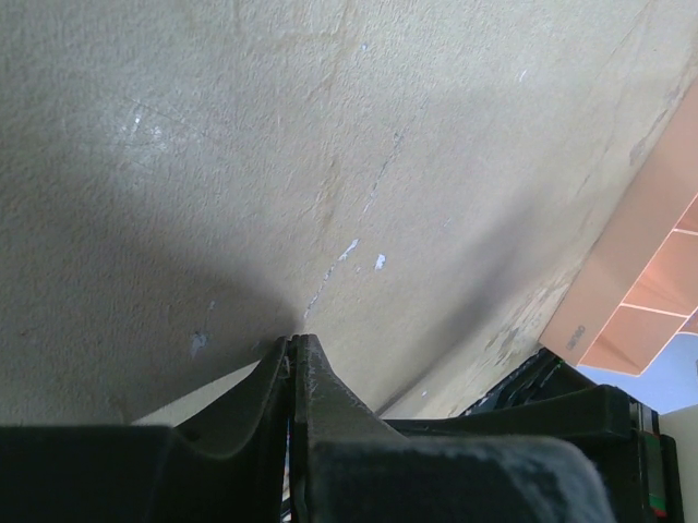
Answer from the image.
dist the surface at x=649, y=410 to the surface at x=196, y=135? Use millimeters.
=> Just about 211 mm.
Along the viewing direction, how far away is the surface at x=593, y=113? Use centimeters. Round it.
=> That's 24 cm.
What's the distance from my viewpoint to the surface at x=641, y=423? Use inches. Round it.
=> The depth is 8 in.
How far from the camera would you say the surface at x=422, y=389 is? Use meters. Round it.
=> 0.30 m or so.
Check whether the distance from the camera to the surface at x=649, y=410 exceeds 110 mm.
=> Yes.
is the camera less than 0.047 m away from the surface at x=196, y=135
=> No.
